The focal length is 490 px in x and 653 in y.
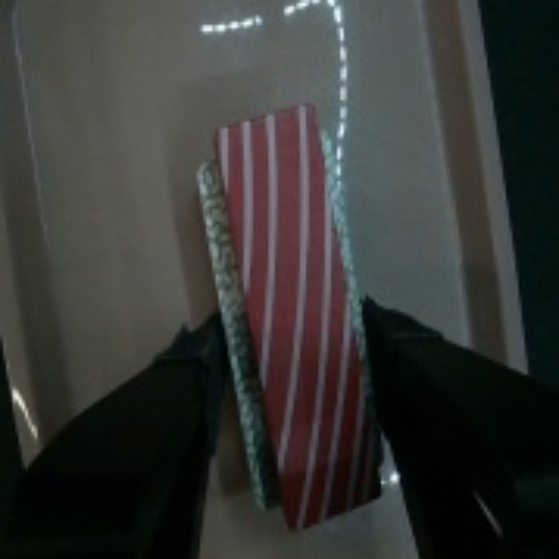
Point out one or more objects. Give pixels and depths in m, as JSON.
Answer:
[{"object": "pale tray", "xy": [57, 251], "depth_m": 0.144}]

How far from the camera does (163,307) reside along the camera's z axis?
0.485ft

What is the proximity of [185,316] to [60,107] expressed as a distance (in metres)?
0.060

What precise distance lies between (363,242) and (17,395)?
0.108 meters

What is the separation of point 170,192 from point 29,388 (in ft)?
0.190

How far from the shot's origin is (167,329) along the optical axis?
0.148 meters

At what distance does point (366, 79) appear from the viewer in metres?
0.157

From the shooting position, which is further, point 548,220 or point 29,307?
point 548,220

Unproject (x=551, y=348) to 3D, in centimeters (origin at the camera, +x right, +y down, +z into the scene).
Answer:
(9.2, 1.7, 16.6)

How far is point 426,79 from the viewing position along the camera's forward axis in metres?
0.160

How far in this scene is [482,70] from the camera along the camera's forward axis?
15.4 centimetres

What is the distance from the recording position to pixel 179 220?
149 mm

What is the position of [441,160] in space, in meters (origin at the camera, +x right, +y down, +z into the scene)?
(0.053, -0.029, 0.161)

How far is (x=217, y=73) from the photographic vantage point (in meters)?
0.150

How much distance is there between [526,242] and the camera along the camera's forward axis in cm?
16.5

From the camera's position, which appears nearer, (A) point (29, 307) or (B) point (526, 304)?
(A) point (29, 307)

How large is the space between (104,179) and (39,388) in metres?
0.049
